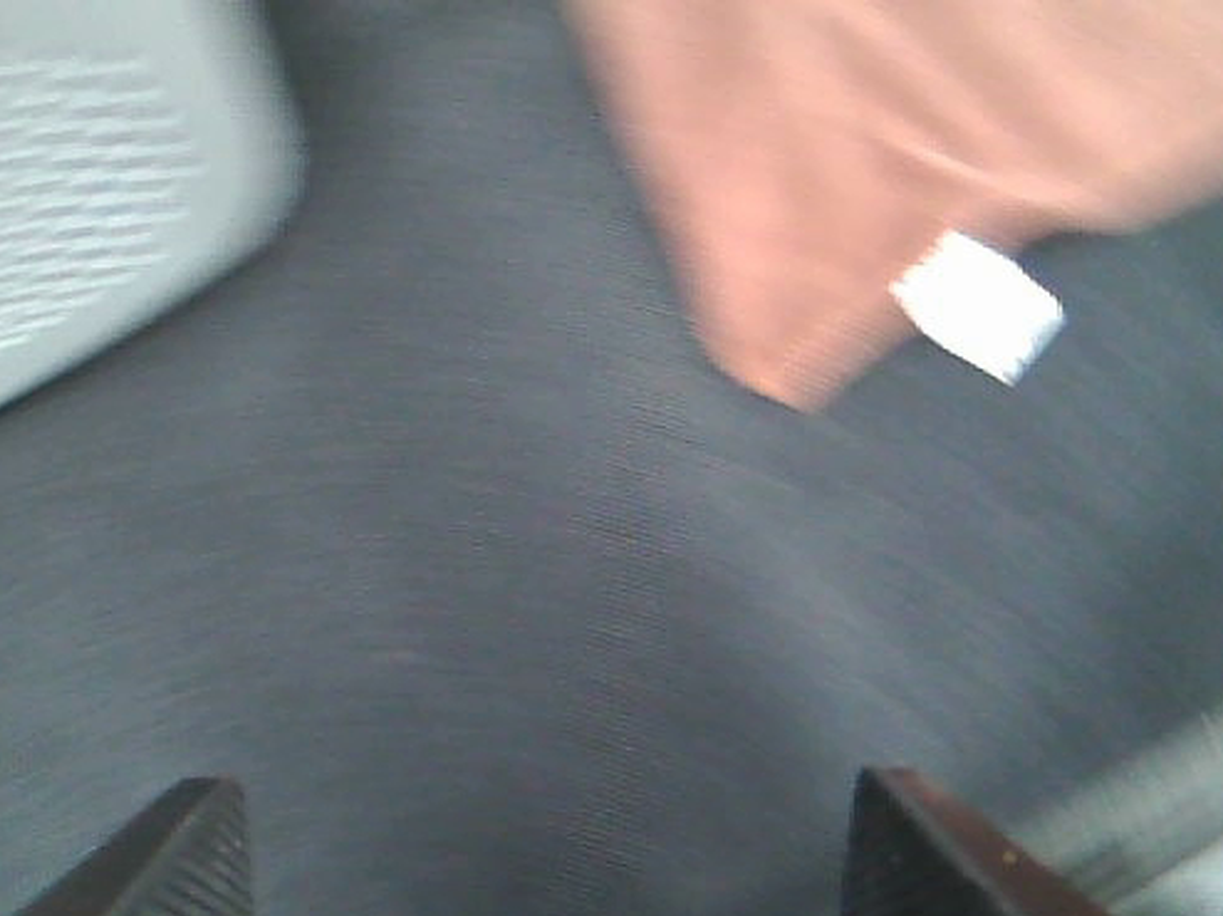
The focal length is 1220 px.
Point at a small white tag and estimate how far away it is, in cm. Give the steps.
Pixel: (969, 295)
Endpoints: (922, 260), (1037, 355)
Apparent size = √((1037 - 922)² + (355 - 260)²) = 149 px
Actual size ≈ 4.1 cm
Distance = focal length · actual size / apparent size = 1220 · 4.1 / 149 = 33.6 cm
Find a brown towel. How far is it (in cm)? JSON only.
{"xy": [808, 137], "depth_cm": 35.6}
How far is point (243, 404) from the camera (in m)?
0.344
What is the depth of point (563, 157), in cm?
36.2
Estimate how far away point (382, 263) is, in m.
0.355
